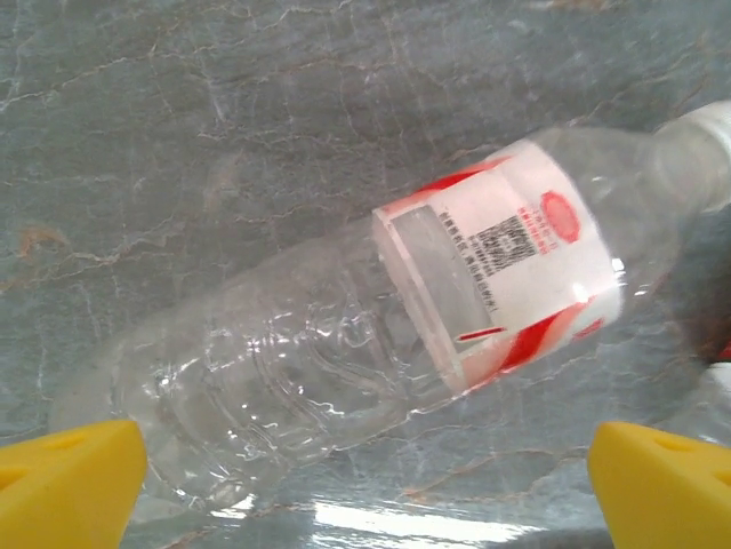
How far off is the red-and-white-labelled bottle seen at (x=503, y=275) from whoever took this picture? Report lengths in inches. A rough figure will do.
4
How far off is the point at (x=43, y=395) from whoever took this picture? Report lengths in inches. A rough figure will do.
7
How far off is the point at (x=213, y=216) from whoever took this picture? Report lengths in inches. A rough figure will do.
7
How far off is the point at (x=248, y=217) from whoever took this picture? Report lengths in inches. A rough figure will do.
7
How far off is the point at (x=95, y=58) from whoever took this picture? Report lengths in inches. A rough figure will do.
7
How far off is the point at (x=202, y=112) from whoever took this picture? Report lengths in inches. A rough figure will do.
7
